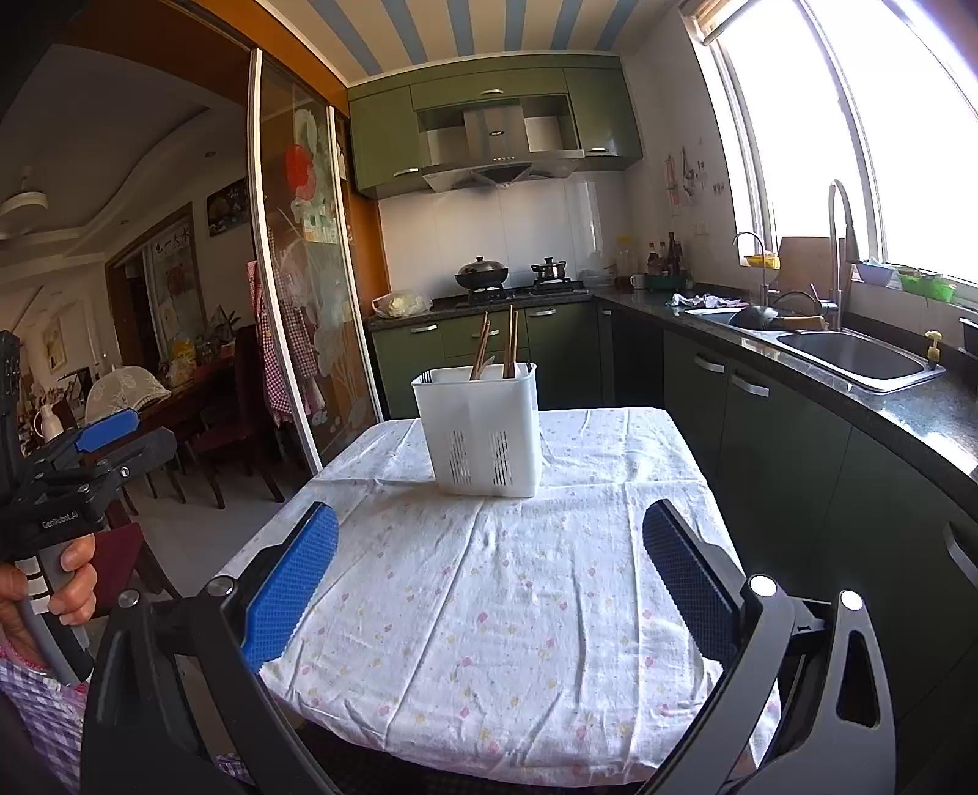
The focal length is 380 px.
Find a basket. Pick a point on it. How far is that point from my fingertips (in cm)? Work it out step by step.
Where the fingertips would meet: at (489, 508), depth ~ 12.9 cm
Basket: at (480, 426), depth ~ 43.8 cm
Forward = object depth - fingertip depth = 43.8 - 12.9 = 30.9 cm
Right of the fingertips ~ -0.7 cm
Down from the fingertips ~ -1.1 cm
Total distance = sqrt(forward**2 + right**2 + down**2) = sqrt(30.9**2 + (-0.7)**2 + (-1.1)**2) = 30.9 cm
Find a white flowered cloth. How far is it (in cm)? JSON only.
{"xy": [497, 638], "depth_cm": 27.2}
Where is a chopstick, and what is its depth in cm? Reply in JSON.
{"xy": [480, 357], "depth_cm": 46.4}
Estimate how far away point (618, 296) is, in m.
1.77
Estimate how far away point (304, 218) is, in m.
1.39
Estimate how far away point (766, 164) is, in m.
1.02
